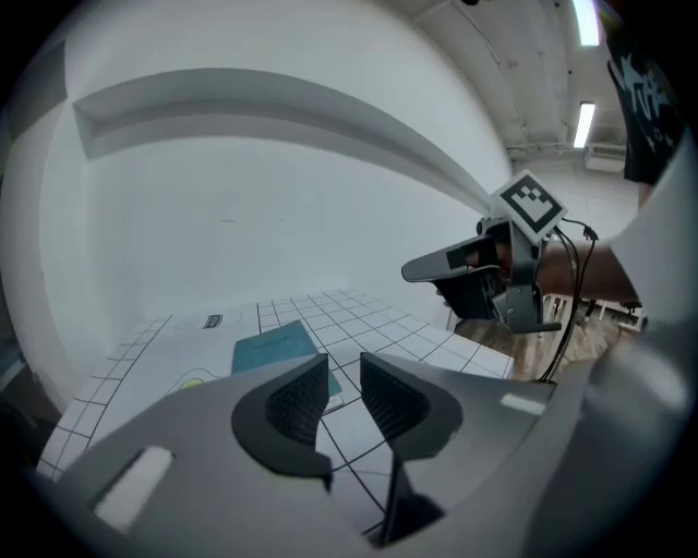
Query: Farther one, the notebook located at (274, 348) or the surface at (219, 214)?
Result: The surface at (219, 214)
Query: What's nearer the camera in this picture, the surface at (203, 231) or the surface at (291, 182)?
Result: The surface at (203, 231)
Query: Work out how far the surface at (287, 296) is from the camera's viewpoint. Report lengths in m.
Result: Around 0.579 meters
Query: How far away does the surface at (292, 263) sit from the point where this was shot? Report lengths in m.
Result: Around 0.565 meters
